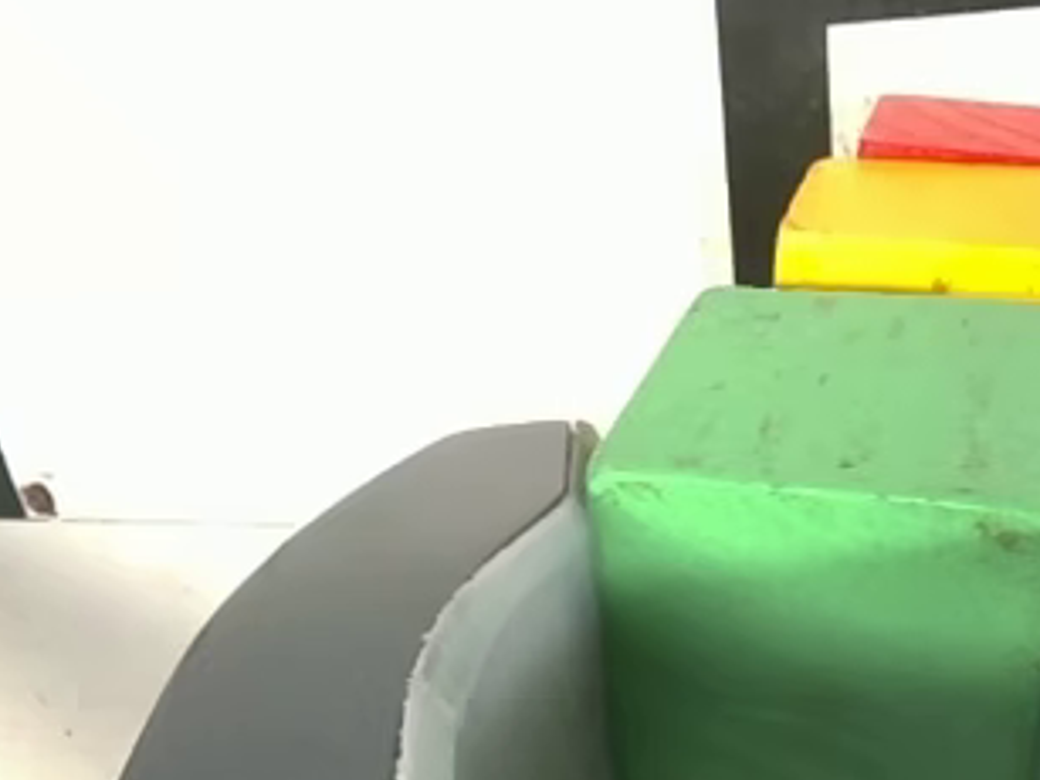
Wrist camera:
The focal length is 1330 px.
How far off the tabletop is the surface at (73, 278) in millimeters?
0 mm
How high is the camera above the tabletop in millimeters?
229 mm
